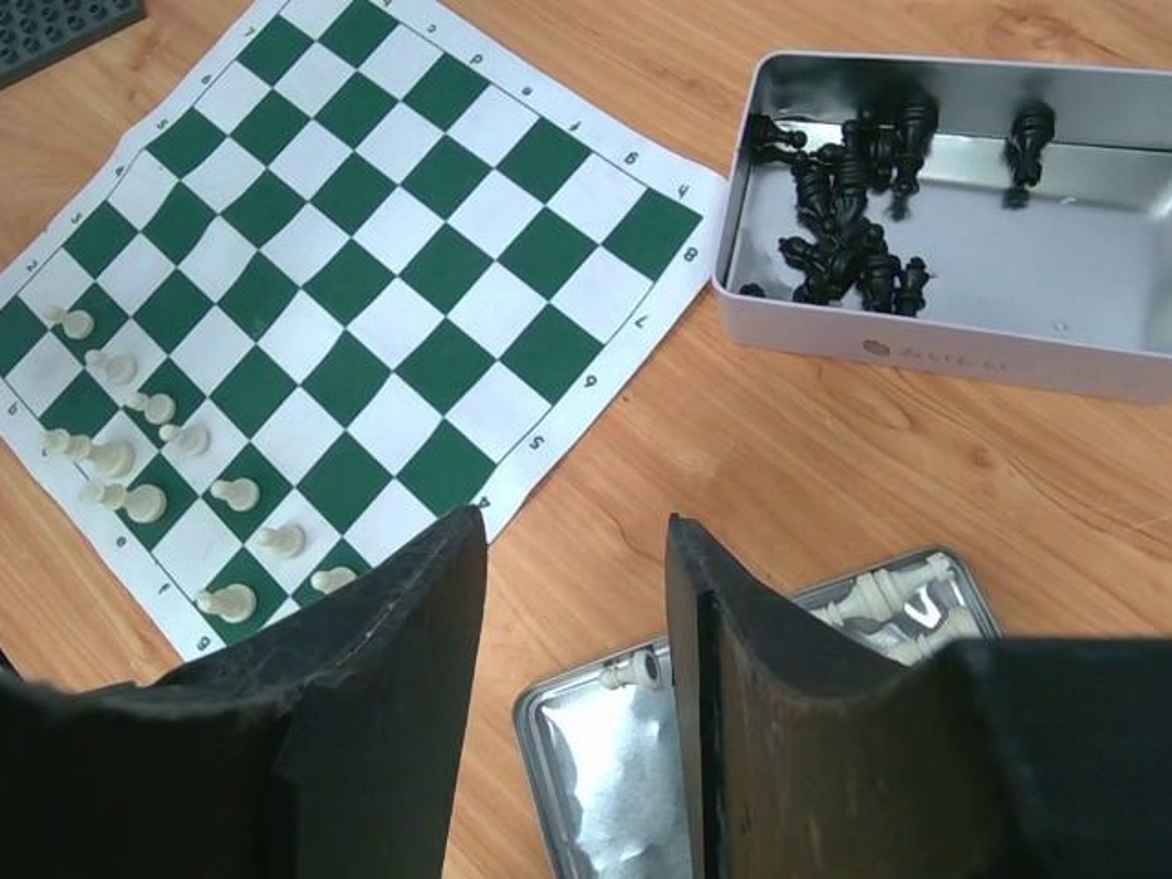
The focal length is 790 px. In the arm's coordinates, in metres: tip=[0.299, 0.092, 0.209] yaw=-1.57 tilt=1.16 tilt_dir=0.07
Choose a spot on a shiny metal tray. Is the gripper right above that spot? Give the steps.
Shiny metal tray: pixel (597, 733)
Spot straight below the gripper: (668, 601)
Error right in the picture ≈ -0.031 m
Error up in the picture ≈ -0.053 m
Picture right, in the arm's axes = (cos(yaw), sin(yaw)) = (cos(-1.57), sin(-1.57)) = (0.001, -1.000)
Picture up, in the arm's axes = (-sin(yaw), cos(yaw)) = (1.000, 0.001)
Move = error right × picture right + error up × picture up = -0.031 × (0.001, -1.000) + (-0.053) × (1.000, 0.001) = (-0.053, 0.031) m
Goal = tip + move = (0.299, 0.092) + (-0.053, 0.031) = (0.246, 0.123) m
Length of the move = √((-0.053)² + 0.031²) = 0.061 m
Lined up (within 0.02 m)? 0.061 ≥ 0.02, so no
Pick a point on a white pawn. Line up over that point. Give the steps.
White pawn: pixel (231, 603)
Spot straight below the gripper: (668, 601)
Error right in the picture ≈ -0.204 m
Error up in the picture ≈ 0.002 m
Picture right, in the arm's axes = (cos(yaw), sin(yaw)) = (cos(-1.57), sin(-1.57)) = (0.001, -1.000)
Picture up, in the arm's axes = (-sin(yaw), cos(yaw)) = (1.000, 0.001)
Move = error right × picture right + error up × picture up = -0.204 × (0.001, -1.000) + 0.002 × (1.000, 0.001) = (0.002, 0.204) m
Goal = tip + move = (0.299, 0.092) + (0.002, 0.204) = (0.301, 0.296) m
Length of the move = √(0.002² + 0.204²) = 0.204 m
Lined up before moving (within 0.02 m)? 0.204 ≥ 0.02, so no
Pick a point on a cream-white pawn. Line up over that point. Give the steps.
Cream-white pawn: pixel (118, 365)
Spot straight below the gripper: (668, 601)
Error right in the picture ≈ -0.290 m
Error up in the picture ≈ 0.128 m
Picture right, in the arm's axes = (cos(yaw), sin(yaw)) = (cos(-1.57), sin(-1.57)) = (0.001, -1.000)
Picture up, in the arm's axes = (-sin(yaw), cos(yaw)) = (1.000, 0.001)
Move = error right × picture right + error up × picture up = -0.290 × (0.001, -1.000) + 0.128 × (1.000, 0.001) = (0.128, 0.290) m
Goal = tip + move = (0.299, 0.092) + (0.128, 0.290) = (0.427, 0.382) m
Length of the move = √(0.128² + 0.290²) = 0.317 m
Lined up before moving (within 0.02 m)? 0.317 ≥ 0.02, so no
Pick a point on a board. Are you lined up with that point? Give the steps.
Board: pixel (381, 248)
Spot straight below the gripper: (668, 601)
Error right in the picture ≈ -0.143 m
Error up in the picture ≈ 0.181 m
Picture right, in the arm's axes = (cos(yaw), sin(yaw)) = (cos(-1.57), sin(-1.57)) = (0.001, -1.000)
Picture up, in the arm's axes = (-sin(yaw), cos(yaw)) = (1.000, 0.001)
Move = error right × picture right + error up × picture up = -0.143 × (0.001, -1.000) + 0.181 × (1.000, 0.001) = (0.181, 0.143) m
Goal = tip + move = (0.299, 0.092) + (0.181, 0.143) = (0.480, 0.235) m
Length of the move = √(0.181² + 0.143²) = 0.231 m
Lined up (within 0.02 m)? 0.231 ≥ 0.02, so no
